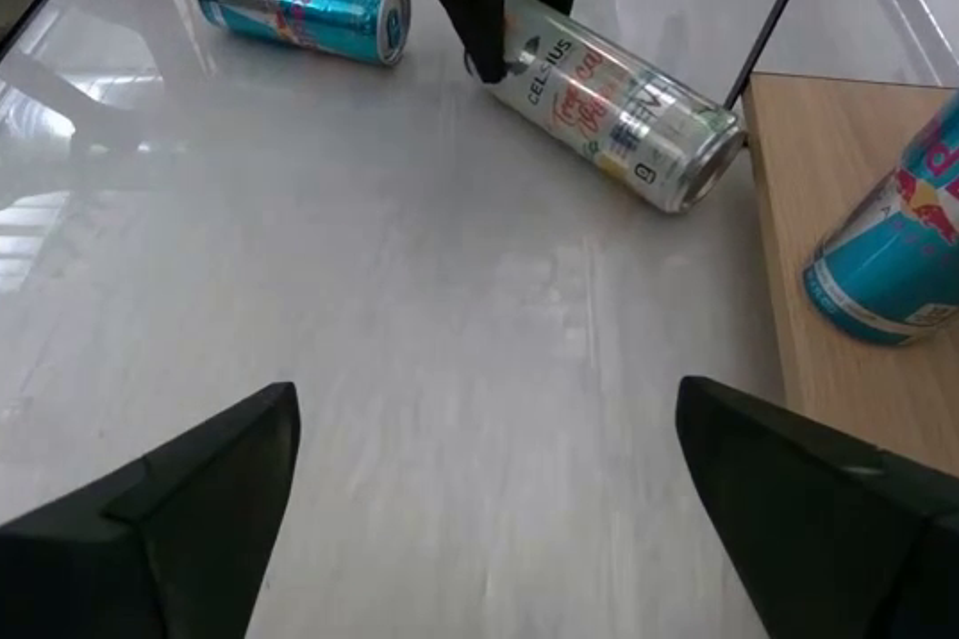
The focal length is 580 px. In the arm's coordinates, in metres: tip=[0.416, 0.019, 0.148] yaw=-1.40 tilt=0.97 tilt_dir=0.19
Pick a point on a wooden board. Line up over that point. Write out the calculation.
Wooden board: pixel (911, 397)
Going straight down, the gripper lands at: (468, 569)
Offset right in the image ≈ 0.167 m
Offset up in the image ≈ 0.049 m
Image right, in the arm's axes = (cos(yaw), sin(yaw)) = (cos(-1.40), sin(-1.40)) = (0.170, -0.985)
Image up, in the arm's axes = (-sin(yaw), cos(yaw)) = (0.985, 0.170)
Move = offset right * image right + offset up * image up = 0.167 * (0.170, -0.985) + 0.049 * (0.985, 0.170) = (0.077, -0.156) m
New position = tip + move = (0.416, 0.019) + (0.077, -0.156) = (0.493, -0.137) m
Distance to move = sqrt(0.077^2 + (-0.156)^2) = 0.174 m
Lined up before moving (within 0.02 m)? 0.174 >= 0.02, so no
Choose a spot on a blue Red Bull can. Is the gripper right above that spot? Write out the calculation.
Blue Red Bull can: pixel (908, 265)
Going straight down, the gripper lands at: (468, 569)
Offset right in the image ≈ 0.149 m
Offset up in the image ≈ 0.076 m
Image right, in the arm's axes = (cos(yaw), sin(yaw)) = (cos(-1.40), sin(-1.40)) = (0.170, -0.985)
Image up, in the arm's axes = (-sin(yaw), cos(yaw)) = (0.985, 0.170)
Move = offset right * image right + offset up * image up = 0.149 * (0.170, -0.985) + 0.076 * (0.985, 0.170) = (0.100, -0.134) m
New position = tip + move = (0.416, 0.019) + (0.100, -0.134) = (0.516, -0.115) m
Distance to move = sqrt(0.100^2 + (-0.134)^2) = 0.167 m
Lined up (within 0.02 m)? 0.167 >= 0.02, so no
